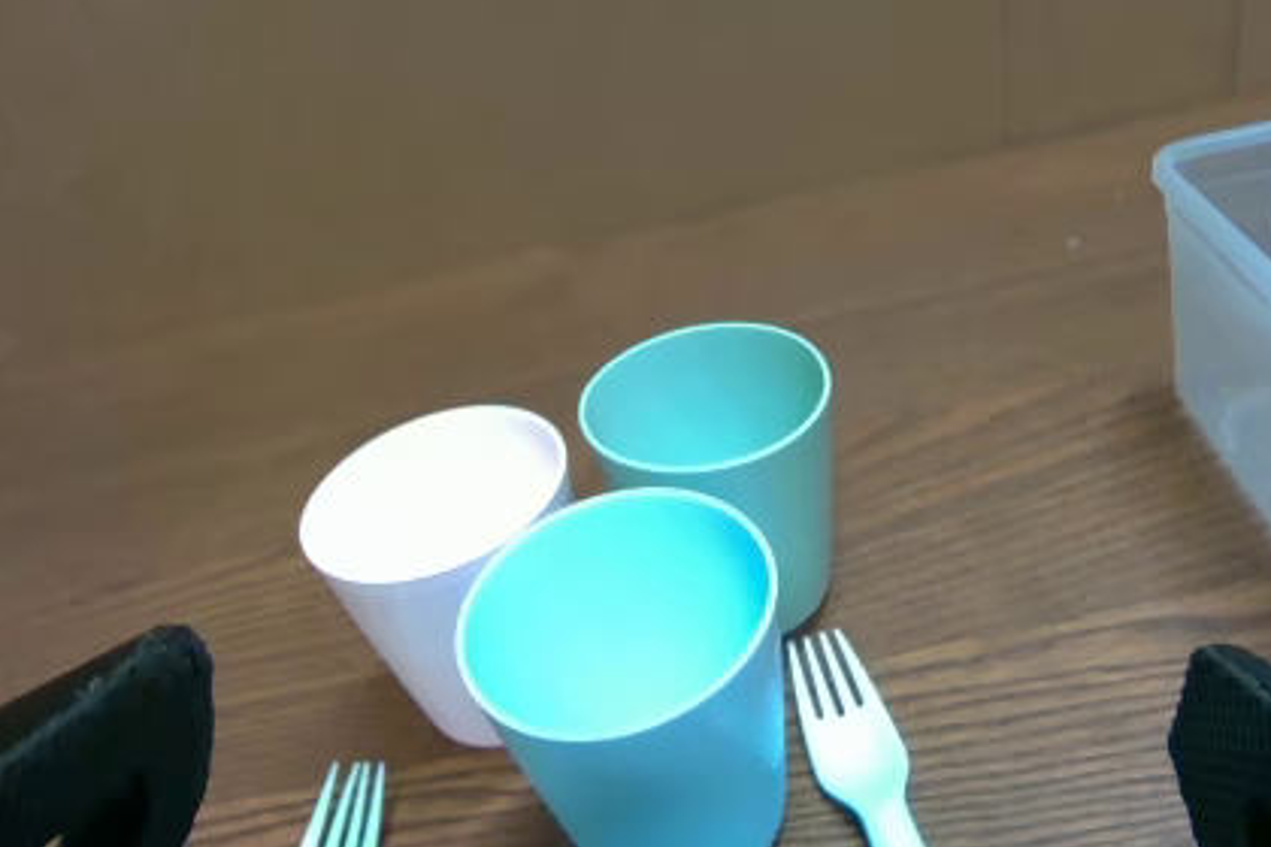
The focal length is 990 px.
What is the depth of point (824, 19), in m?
0.56
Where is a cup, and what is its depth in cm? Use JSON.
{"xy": [434, 494], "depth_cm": 30.3}
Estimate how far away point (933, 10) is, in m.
0.57
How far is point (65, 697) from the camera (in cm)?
7.6
